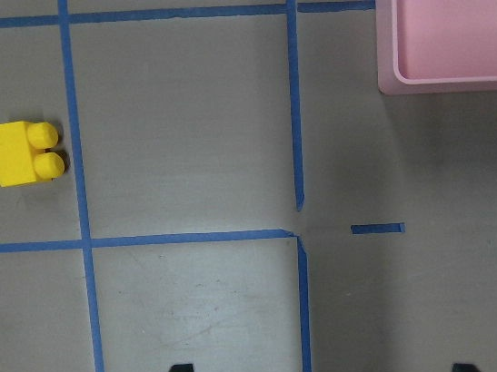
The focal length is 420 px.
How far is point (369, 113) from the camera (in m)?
0.46
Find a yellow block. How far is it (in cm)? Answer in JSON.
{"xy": [27, 163], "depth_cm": 43.0}
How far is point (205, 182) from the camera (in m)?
0.47
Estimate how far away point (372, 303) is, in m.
0.48
